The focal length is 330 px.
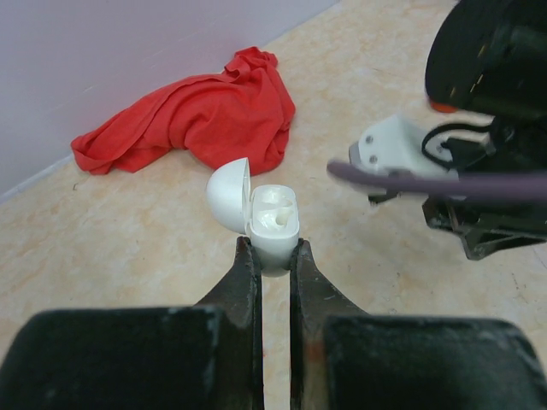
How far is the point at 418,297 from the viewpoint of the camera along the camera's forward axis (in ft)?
1.15

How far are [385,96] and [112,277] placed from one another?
1.601 ft

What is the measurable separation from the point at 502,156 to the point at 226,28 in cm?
56.8

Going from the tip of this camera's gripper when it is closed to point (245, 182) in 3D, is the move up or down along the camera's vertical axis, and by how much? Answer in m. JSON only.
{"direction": "up", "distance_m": 0.028}

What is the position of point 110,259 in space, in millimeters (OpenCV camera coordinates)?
(-225, 72, 447)

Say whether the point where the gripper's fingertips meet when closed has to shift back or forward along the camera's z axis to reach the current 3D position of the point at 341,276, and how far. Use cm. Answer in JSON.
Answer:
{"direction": "forward", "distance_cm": 22.9}

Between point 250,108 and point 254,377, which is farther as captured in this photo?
point 250,108

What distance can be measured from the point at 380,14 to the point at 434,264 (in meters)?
0.57

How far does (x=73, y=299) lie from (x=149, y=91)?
37.8cm

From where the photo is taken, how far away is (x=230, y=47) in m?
0.66

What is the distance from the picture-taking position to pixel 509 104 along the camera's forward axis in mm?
161

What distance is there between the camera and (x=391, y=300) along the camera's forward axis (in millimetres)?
354

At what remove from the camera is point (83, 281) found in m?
0.43

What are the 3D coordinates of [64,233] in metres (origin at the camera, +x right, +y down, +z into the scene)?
(-0.314, 0.041, 0.487)

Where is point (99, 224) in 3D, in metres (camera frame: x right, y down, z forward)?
(-0.261, 0.027, 0.486)

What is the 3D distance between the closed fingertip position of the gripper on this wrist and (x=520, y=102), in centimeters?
13.6

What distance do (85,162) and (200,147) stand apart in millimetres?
195

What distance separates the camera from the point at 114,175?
542mm

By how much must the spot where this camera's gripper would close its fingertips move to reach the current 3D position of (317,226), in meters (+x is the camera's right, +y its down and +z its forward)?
(0.049, 0.008, 0.272)

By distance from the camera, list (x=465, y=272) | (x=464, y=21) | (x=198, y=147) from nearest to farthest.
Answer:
(x=464, y=21) → (x=465, y=272) → (x=198, y=147)

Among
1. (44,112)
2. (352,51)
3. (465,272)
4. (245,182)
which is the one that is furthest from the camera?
(352,51)

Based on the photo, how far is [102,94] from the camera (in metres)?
0.56

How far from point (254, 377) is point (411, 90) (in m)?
0.57

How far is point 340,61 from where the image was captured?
61.8 centimetres

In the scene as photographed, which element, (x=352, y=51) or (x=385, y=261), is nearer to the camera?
(x=385, y=261)

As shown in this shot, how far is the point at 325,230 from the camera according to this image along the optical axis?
0.42m

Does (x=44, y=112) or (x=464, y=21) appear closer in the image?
(x=464, y=21)
